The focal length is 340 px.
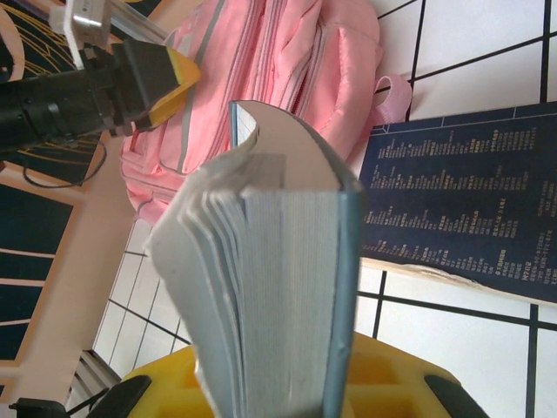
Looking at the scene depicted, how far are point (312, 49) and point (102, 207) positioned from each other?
24.48 inches

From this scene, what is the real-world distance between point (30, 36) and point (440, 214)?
82.0 cm

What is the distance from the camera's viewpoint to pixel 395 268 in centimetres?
25.7

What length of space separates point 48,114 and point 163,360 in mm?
302

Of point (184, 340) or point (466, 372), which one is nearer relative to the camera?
point (466, 372)

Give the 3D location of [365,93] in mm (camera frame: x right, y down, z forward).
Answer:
(76, -104, 300)

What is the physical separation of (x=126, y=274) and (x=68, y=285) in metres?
0.138

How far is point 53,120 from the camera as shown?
0.962 ft

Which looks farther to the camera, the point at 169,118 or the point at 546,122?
the point at 169,118

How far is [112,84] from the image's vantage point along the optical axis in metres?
0.290

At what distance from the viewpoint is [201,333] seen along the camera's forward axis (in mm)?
51

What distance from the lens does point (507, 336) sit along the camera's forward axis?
0.204 metres

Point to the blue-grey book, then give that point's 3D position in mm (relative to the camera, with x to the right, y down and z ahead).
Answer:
(261, 287), at (-2, 11, 50)

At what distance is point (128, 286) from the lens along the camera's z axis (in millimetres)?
645

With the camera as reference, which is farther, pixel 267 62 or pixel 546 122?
pixel 267 62

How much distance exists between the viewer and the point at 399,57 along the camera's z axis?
0.337 m

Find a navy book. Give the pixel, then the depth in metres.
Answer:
(470,209), 0.232 metres

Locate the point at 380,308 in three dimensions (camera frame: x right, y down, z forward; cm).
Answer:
(8.0, 7.5, 26.8)

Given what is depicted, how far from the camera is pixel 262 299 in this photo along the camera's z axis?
0.050 m
